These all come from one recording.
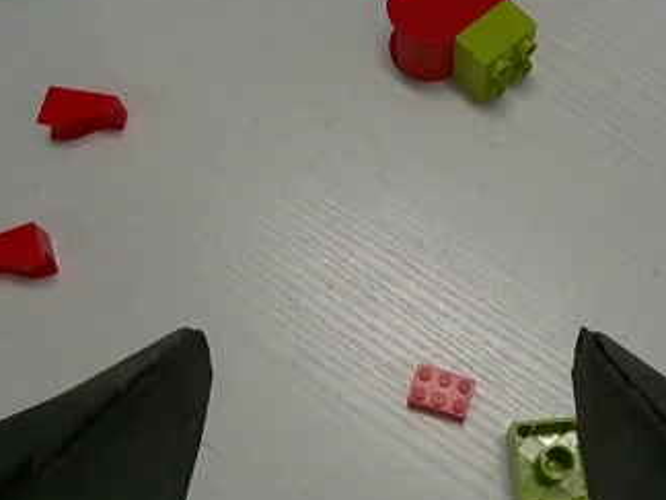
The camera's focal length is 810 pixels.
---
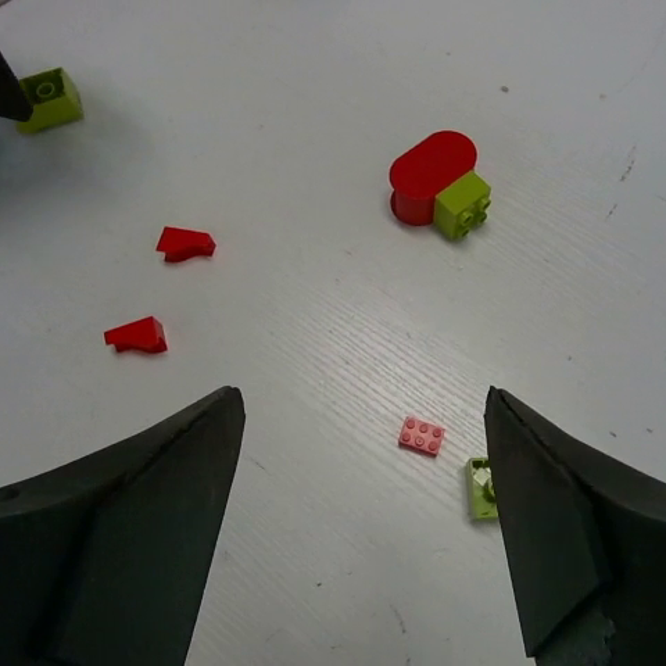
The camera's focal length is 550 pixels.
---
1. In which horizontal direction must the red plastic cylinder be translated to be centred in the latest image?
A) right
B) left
B) left
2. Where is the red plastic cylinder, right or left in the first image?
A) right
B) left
A) right
